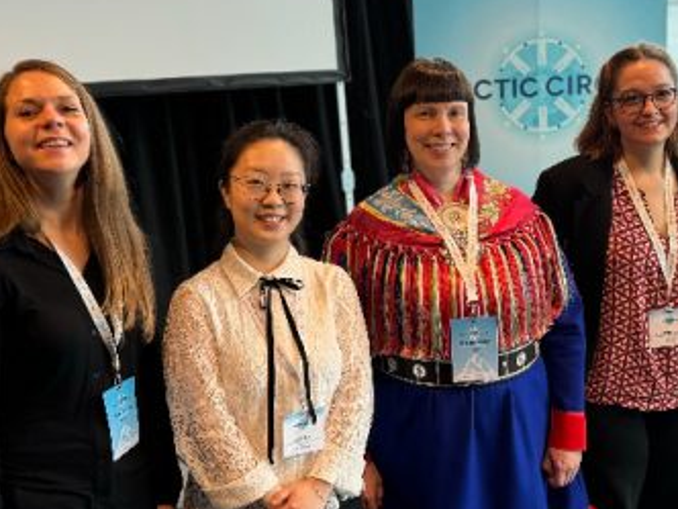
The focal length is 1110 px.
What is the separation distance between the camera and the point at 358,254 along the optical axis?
225 cm

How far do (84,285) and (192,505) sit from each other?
46 cm

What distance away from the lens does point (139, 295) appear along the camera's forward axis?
1982mm

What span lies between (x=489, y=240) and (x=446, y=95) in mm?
297

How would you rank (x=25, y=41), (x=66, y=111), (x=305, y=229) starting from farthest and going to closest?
(x=305, y=229) → (x=25, y=41) → (x=66, y=111)

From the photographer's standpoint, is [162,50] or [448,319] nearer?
[448,319]

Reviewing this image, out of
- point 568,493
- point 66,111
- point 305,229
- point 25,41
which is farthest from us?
point 305,229

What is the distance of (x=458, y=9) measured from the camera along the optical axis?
382cm

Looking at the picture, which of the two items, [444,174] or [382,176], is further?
[382,176]

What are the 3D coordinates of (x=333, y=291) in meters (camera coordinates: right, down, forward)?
(-0.01, 0.07, 2.12)

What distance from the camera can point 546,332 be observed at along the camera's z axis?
2288 millimetres

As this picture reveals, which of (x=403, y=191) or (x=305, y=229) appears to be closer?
(x=403, y=191)

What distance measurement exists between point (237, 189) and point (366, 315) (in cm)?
39

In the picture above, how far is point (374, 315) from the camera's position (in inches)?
87.5

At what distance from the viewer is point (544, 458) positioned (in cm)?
235

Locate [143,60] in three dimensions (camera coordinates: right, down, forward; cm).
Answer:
(-61, -61, 360)

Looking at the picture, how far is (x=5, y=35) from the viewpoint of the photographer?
338 centimetres

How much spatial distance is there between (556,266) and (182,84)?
1779mm

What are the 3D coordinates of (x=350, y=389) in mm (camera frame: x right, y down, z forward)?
(23, 256, 2104)

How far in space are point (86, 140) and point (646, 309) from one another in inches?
47.7

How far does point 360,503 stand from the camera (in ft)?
7.06

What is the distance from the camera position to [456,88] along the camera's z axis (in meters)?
2.18

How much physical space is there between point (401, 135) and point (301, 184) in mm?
306
